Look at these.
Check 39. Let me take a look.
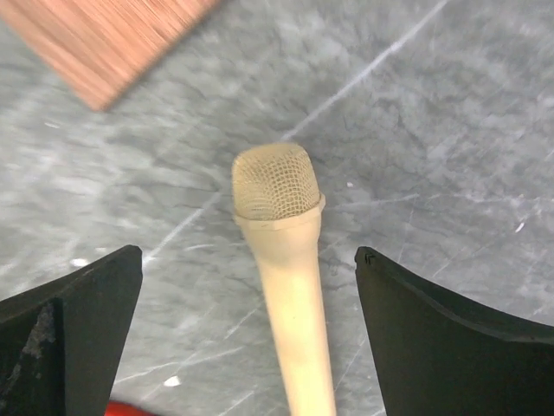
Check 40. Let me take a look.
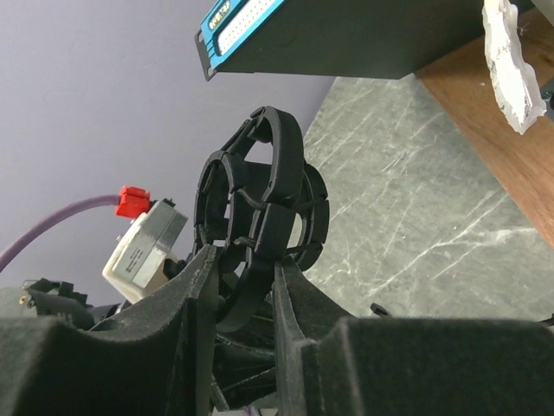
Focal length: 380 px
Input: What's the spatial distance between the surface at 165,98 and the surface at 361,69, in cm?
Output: 33.2
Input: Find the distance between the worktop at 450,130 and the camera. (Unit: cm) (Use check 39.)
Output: 23.5
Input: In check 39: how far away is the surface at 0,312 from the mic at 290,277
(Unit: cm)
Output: 14.3
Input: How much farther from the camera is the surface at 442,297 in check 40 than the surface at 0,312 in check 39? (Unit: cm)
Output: 31.1
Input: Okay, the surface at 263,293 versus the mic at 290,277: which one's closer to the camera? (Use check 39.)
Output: mic at 290,277
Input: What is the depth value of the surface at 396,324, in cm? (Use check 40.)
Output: 3.4
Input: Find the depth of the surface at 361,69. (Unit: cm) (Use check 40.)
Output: 41.6
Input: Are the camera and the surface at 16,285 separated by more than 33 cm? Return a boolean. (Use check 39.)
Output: false
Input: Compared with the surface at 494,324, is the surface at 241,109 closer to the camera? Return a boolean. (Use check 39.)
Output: false
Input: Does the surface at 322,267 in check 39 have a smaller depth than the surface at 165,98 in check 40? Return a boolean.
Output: true
